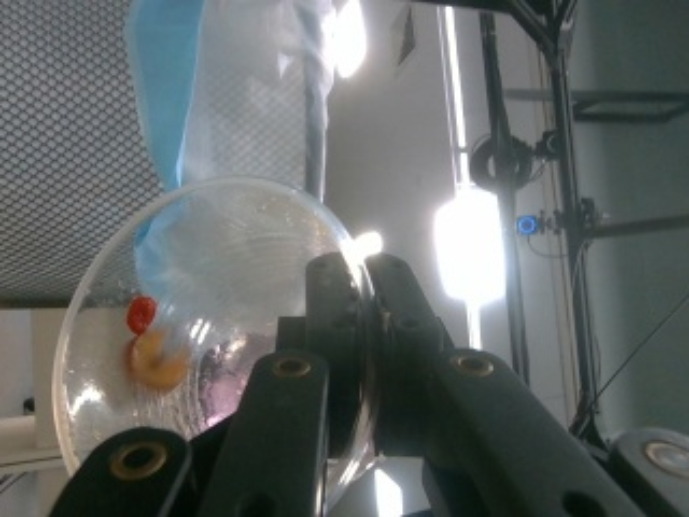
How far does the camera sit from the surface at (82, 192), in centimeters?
18.2 cm
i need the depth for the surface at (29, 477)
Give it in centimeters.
160.5 cm
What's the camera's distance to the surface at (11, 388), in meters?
1.821 m
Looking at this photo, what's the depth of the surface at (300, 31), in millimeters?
179 mm
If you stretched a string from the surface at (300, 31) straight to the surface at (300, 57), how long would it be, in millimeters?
10 mm
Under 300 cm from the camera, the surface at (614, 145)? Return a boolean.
true
